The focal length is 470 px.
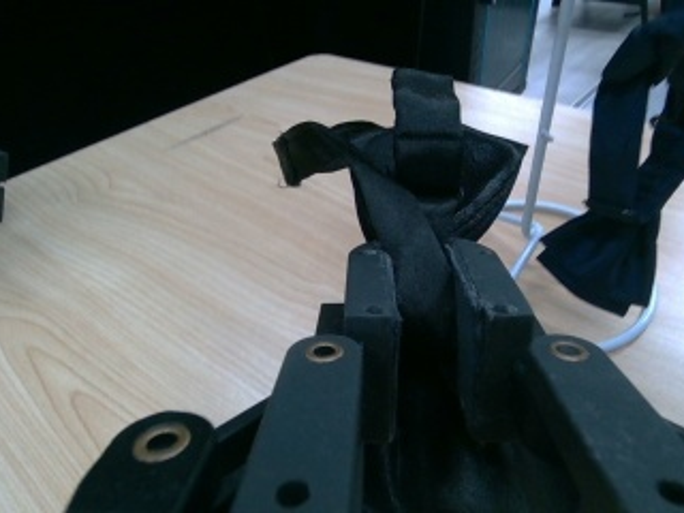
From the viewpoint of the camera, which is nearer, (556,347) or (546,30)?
(556,347)

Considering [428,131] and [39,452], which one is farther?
[39,452]

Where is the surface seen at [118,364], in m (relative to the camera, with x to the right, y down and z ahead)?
(-0.116, 0.057, 0.253)

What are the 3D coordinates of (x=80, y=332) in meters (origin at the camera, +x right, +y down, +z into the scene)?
(-0.147, 0.043, 0.274)

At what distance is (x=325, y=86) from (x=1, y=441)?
441mm

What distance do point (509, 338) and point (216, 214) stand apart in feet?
1.006

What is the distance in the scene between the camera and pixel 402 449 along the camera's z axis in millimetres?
84

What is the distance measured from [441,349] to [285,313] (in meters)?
0.187

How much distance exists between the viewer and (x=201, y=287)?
29.3cm

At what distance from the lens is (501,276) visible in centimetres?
8.5

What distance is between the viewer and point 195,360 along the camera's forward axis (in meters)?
0.250

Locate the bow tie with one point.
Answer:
(415, 178)

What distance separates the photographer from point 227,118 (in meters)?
0.487

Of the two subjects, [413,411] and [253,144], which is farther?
[253,144]

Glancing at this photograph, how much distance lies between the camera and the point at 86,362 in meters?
0.257

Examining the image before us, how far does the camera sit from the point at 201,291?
28.9 cm

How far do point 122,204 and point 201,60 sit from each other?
100.5 centimetres

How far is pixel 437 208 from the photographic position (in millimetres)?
119
